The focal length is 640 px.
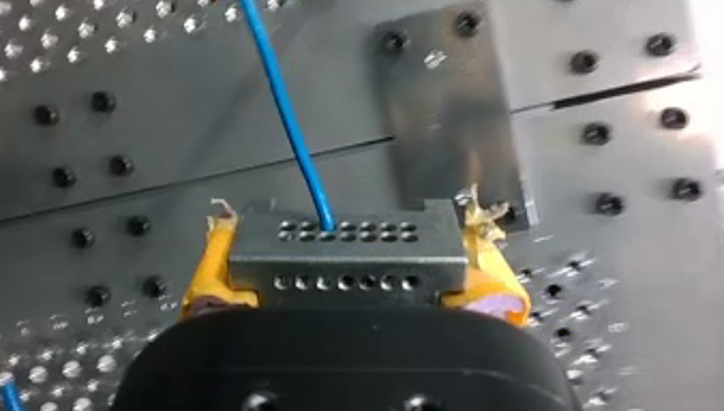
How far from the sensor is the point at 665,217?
0.897 ft

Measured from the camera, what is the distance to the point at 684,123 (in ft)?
0.868

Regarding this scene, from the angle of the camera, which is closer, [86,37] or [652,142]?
[652,142]

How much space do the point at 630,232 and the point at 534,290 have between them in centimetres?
4.7

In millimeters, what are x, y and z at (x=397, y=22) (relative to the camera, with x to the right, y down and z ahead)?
(15, -78, 272)

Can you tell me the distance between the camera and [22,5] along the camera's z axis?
0.983 ft

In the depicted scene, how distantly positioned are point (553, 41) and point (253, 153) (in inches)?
5.48

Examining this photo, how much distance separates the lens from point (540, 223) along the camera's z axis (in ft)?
0.921

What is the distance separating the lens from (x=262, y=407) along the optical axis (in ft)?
0.243

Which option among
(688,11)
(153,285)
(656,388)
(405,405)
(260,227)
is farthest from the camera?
(153,285)

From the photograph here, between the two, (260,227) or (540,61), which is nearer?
(260,227)

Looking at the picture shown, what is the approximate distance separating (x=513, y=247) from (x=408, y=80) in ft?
0.283

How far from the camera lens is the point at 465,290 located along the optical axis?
0.117 m

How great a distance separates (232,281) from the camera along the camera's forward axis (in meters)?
0.117

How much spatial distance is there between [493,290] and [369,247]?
2.4 cm

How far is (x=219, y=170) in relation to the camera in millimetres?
298

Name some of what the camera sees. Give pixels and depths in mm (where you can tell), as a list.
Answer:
- blue cable (277, 90)
- grey connector (343, 240): 121 mm
- small metal plate (444, 118): 276 mm

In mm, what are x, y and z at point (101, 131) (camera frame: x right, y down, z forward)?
(-124, -35, 303)
